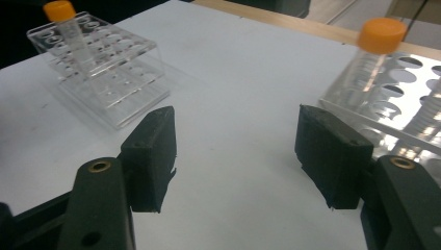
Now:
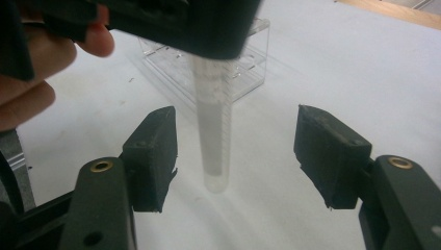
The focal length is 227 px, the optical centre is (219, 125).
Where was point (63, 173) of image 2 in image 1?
out of view
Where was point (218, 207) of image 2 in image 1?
hidden
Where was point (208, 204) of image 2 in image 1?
hidden
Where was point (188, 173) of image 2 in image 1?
hidden
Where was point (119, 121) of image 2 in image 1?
[28, 147]
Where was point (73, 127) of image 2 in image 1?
out of view
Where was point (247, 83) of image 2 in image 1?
[154, 96]
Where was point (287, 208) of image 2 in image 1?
[179, 199]
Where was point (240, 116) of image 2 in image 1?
hidden
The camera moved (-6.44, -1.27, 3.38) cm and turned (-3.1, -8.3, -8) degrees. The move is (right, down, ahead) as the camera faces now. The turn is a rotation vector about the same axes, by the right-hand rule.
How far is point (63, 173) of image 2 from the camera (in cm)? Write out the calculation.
Same point in image 1: out of view, so can't triangulate
Depth ~ 20.2 cm
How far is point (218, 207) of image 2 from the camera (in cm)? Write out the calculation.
Same point in image 1: hidden, so can't triangulate
Depth ~ 17.2 cm
